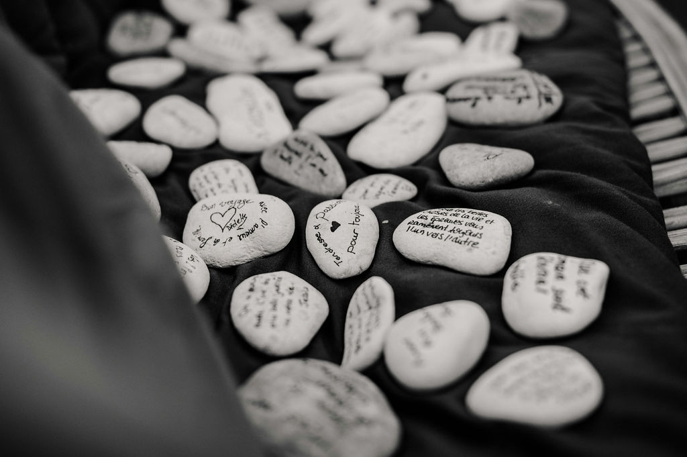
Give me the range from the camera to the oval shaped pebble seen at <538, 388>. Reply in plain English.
Estimated at 36.1 centimeters.
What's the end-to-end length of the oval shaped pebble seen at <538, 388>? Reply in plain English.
Maybe 5.8 centimeters.
